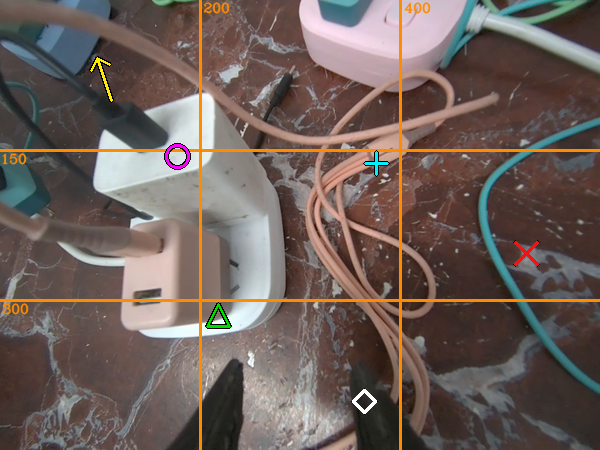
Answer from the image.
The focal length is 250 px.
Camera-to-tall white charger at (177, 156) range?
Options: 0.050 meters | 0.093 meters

0.093 meters

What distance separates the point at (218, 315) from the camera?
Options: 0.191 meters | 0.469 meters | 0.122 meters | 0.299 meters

0.122 meters

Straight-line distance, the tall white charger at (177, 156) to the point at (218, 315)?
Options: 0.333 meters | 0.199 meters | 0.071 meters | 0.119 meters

0.071 meters

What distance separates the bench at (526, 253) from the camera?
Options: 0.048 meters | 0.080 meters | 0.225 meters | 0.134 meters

0.134 meters

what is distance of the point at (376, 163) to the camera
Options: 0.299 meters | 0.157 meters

0.157 meters

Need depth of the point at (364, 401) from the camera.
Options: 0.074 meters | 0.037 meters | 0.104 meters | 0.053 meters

0.074 meters

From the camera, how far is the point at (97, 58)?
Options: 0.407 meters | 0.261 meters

0.261 meters

